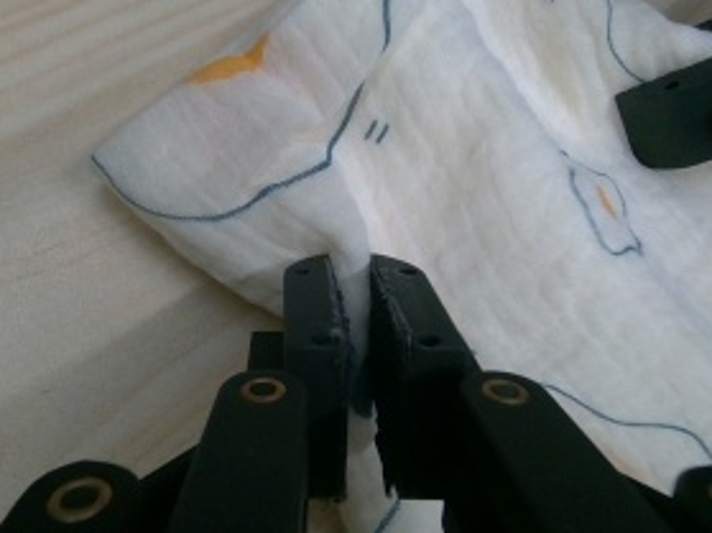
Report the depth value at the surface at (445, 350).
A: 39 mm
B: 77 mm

B

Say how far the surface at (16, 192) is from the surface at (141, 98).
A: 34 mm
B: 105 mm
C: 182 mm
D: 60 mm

A

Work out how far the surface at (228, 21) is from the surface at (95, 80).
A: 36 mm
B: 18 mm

A

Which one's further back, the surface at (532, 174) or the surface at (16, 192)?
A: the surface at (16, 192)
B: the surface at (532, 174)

B

